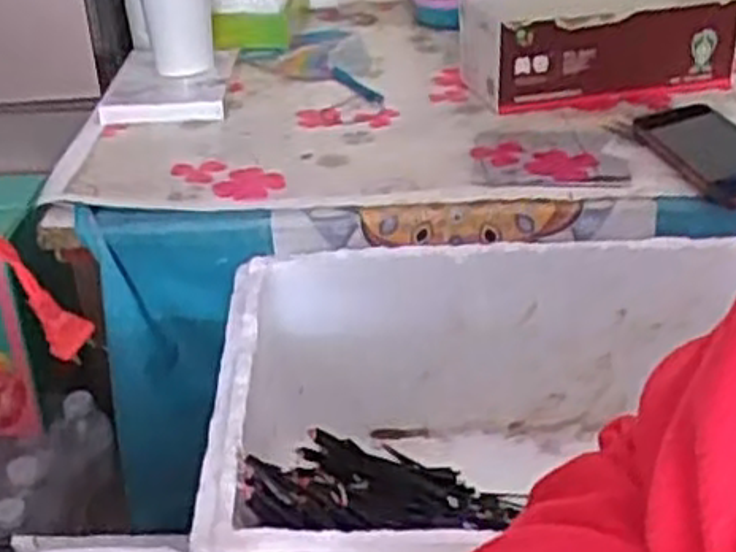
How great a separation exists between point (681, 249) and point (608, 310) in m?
0.079

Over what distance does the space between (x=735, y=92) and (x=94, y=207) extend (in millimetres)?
647

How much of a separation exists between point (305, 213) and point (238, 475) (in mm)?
283

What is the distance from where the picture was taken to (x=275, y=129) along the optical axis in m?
0.997

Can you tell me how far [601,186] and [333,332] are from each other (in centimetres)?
26.0

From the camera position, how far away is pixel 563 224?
866 millimetres

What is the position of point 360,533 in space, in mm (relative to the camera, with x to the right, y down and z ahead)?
(-4, 146, 593)

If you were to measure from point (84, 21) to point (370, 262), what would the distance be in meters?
0.417

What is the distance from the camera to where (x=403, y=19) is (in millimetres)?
1258

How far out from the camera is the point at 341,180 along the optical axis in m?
0.916

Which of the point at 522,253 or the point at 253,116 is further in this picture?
the point at 253,116

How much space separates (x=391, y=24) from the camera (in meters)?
1.256

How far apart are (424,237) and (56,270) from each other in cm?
31.6

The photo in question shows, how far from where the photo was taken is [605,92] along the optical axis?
1.021 metres

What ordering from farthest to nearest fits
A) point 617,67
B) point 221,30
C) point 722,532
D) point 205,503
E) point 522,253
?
point 221,30 > point 617,67 > point 522,253 > point 205,503 > point 722,532

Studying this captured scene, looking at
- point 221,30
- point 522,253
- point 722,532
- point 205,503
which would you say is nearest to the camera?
point 722,532

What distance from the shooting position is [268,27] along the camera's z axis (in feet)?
3.938

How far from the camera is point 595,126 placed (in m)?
0.981

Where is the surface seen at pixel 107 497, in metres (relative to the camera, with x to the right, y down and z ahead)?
(-0.292, 0.247, 1.157)

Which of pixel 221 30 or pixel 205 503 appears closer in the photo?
pixel 205 503

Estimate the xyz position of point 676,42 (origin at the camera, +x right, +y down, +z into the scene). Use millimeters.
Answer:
(306, -233, 1022)

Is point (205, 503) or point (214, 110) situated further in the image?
point (214, 110)

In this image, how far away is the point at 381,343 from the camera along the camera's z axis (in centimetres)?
89.3
